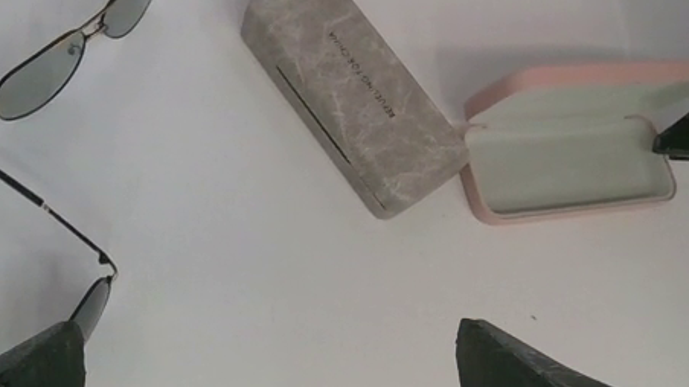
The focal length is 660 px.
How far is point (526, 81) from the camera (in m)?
0.376
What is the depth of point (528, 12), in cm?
49.9
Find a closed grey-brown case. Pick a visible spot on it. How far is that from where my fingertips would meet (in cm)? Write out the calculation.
Where the fingertips would meet: pixel (270, 338), depth ≈ 14.9 cm
Closed grey-brown case: pixel (352, 89), depth ≈ 39.7 cm
Forward = object depth − fingertip depth = 39.7 − 14.9 = 24.8 cm
Right of the fingertips ≈ 4.6 cm
Down from the fingertips ≈ -12.1 cm
Straight-line distance = √(forward² + right² + down²) = √(24.8² + 4.6² + (-12.1)²) = 28.0 cm
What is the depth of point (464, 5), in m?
0.485
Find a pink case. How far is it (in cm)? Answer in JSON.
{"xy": [573, 157], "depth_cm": 46.6}
